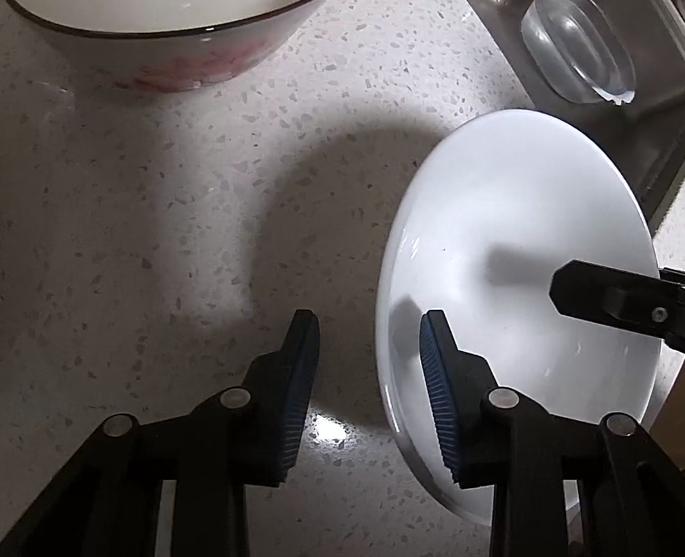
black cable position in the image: not in frame
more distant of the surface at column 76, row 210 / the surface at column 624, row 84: surface at column 624, row 84
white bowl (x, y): column 516, row 260
